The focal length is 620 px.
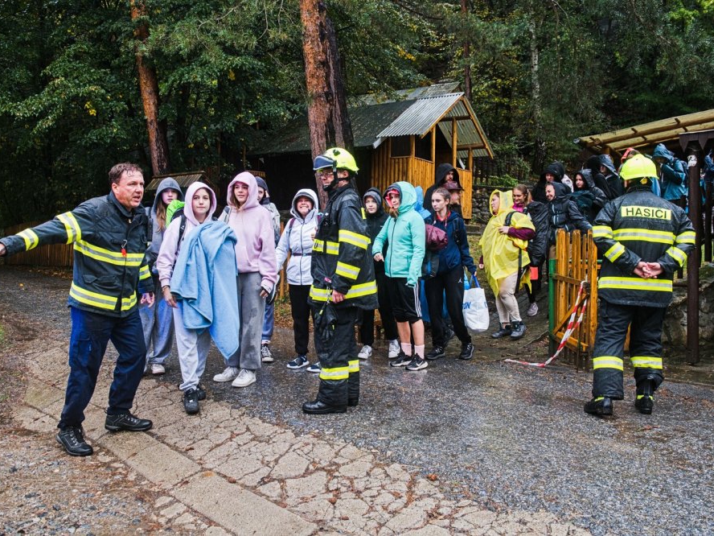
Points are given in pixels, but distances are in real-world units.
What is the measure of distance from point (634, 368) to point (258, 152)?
1801cm

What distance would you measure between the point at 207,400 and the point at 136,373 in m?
0.87

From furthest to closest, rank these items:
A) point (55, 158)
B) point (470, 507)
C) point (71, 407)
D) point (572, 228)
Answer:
point (55, 158)
point (572, 228)
point (71, 407)
point (470, 507)

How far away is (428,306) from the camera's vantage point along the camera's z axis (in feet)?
23.6

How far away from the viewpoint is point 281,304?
11.4m

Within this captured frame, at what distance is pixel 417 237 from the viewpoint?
246 inches

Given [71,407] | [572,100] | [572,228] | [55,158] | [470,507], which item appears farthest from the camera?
[55,158]

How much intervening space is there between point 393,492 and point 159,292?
3.60m

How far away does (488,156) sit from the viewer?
76.5ft

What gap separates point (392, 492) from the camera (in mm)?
3636

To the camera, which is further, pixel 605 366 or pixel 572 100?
pixel 572 100

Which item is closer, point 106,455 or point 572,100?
point 106,455

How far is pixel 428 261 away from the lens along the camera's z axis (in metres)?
6.79

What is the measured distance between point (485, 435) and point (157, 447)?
235 centimetres

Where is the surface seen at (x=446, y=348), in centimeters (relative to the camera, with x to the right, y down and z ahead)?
(113, 102, 784)

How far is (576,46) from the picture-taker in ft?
48.2

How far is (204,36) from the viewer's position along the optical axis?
11637mm

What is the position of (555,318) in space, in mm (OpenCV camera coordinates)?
(2291, 581, 7200)

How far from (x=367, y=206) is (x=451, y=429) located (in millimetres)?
2732

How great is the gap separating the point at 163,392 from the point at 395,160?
596 inches

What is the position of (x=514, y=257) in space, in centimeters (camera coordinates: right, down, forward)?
(209, -14, 827)

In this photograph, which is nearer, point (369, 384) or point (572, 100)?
point (369, 384)

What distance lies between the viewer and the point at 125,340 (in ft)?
15.0
